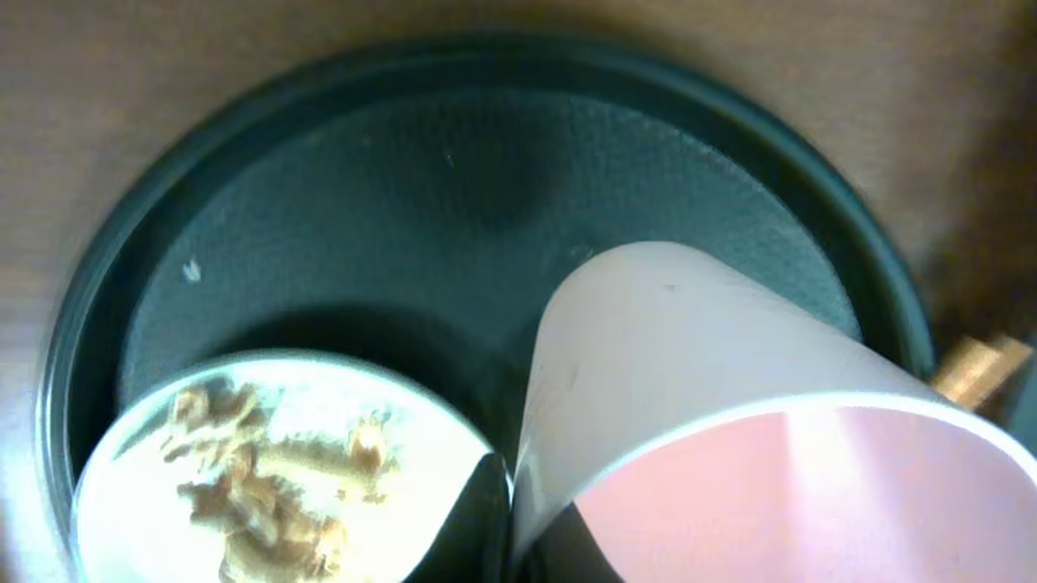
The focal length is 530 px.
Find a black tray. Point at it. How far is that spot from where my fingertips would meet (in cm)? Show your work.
Where the fingertips would meet: pixel (512, 482), depth ≈ 9.5 cm
Black tray: pixel (365, 221), depth ≈ 20.0 cm
Ahead = object depth - fingertip depth = 20.0 - 9.5 = 10.5 cm
Right of the fingertips ≈ -5.6 cm
Down from the fingertips ≈ -6.1 cm
Total distance = √(ahead² + right² + down²) = √(10.5² + (-5.6)² + (-6.1)²) = 13.4 cm
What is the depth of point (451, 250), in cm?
20.4
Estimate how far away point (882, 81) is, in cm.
19.4
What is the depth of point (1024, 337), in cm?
22.1
